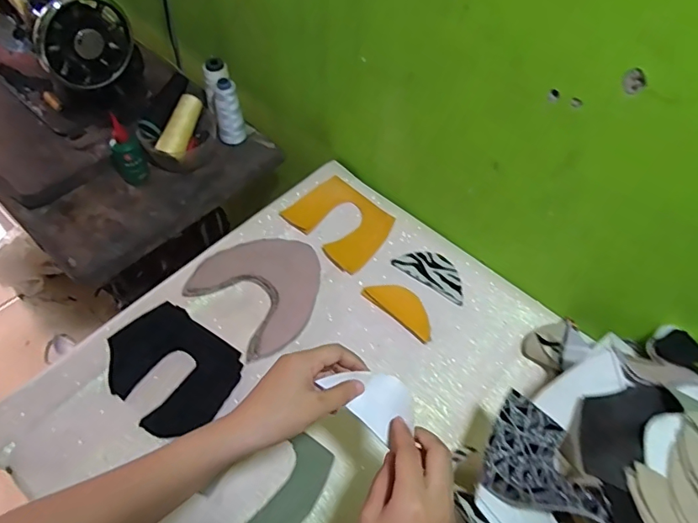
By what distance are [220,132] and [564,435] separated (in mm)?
668

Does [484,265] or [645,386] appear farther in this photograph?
[484,265]

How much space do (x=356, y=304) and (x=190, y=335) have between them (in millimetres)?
225

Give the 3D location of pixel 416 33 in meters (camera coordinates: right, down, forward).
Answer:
(0.081, -0.273, 0.588)

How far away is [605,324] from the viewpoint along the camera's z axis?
64.2cm

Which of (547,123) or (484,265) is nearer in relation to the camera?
(547,123)

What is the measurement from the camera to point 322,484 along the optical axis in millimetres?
553

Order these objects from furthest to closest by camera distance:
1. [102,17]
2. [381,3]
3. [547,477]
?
1. [102,17]
2. [381,3]
3. [547,477]

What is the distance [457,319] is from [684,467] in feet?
1.086

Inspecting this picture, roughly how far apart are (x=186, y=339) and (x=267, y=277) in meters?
0.138

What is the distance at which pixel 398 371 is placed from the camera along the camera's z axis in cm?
63.4

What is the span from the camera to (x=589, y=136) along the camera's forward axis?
1.662ft

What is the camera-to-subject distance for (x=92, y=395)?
59.3 cm

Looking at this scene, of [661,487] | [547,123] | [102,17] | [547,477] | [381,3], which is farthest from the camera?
[102,17]

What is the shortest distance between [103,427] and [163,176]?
405mm

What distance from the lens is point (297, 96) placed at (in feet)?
2.717

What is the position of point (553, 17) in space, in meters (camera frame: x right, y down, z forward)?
(0.192, -0.228, 0.461)

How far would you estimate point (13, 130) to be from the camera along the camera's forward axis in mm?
814

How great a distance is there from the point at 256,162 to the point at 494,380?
513 mm

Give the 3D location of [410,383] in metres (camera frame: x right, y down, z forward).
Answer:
(0.078, 0.154, 0.624)

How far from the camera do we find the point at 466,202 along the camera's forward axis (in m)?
0.685

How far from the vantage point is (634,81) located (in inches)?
17.58

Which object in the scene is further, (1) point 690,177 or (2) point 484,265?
(2) point 484,265
